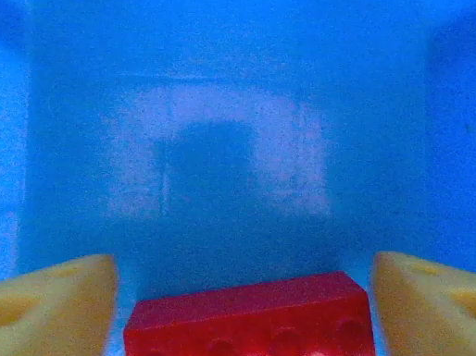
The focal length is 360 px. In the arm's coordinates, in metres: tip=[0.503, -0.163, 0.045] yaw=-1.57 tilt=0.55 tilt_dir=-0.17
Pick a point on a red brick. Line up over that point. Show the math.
Red brick: pixel (249, 321)
Where the gripper would land: (236, 258)
Error right in the picture ~ 0.001 m
Error up in the picture ~ -0.011 m
Picture right, in the arm's axes = (cos(yaw), sin(yaw)) = (cos(-1.57), sin(-1.57)) = (0.001, -1.000)
Picture up, in the arm's axes = (-sin(yaw), cos(yaw)) = (1.000, 0.001)
Move = error right * picture right + error up * picture up = 0.001 * (0.001, -1.000) + (-0.011) * (1.000, 0.001) = (-0.011, -0.001) m
Target = tip + move = (0.503, -0.163) + (-0.011, -0.001) = (0.492, -0.164) m
Length of the move = sqrt((-0.011)**2 + (-0.001)**2) = 0.011 m
Lined up already (within 0.02 m)? 0.011 < 0.02, so yes
